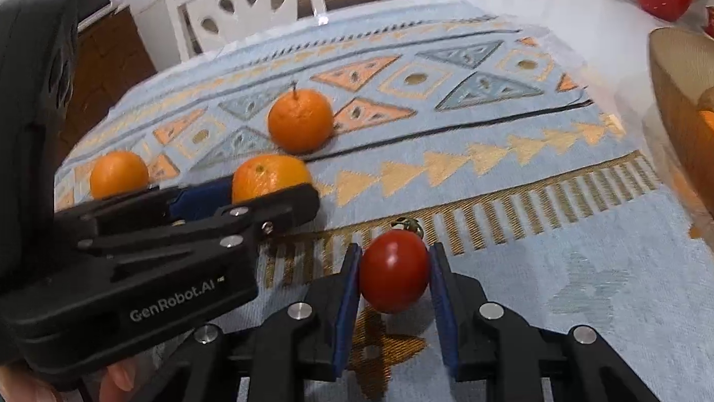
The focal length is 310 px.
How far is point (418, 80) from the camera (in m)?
0.244
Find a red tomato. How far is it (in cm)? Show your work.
Position in the image: (394, 267)
Endpoints: (359, 271), (428, 271)
Span in pixels = 428 − 359 = 69 px
Actual span ≈ 2.5 cm
Depth = focal length × actual span ÷ span in pixels = 310 × 2.5 ÷ 69 = 11.2 cm
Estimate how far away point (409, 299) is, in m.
0.106
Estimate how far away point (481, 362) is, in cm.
6.5
